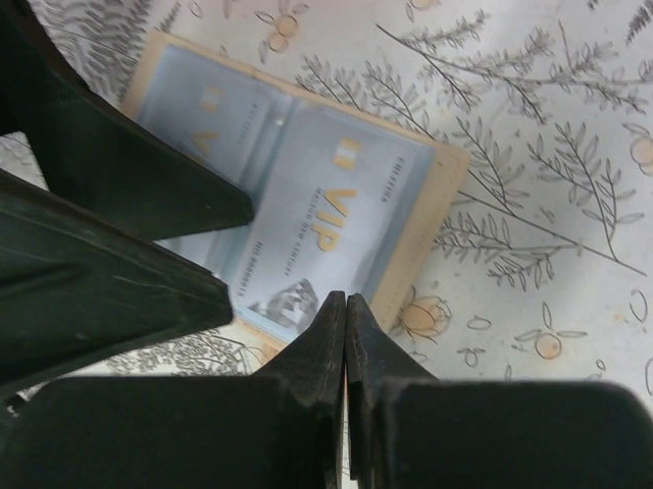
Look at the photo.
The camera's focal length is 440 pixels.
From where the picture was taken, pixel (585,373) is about 15.4 cm away.
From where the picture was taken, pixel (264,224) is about 18.7 cm away.
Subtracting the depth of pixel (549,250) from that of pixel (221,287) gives -4.4 cm.
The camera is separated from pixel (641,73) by 15.0 cm.
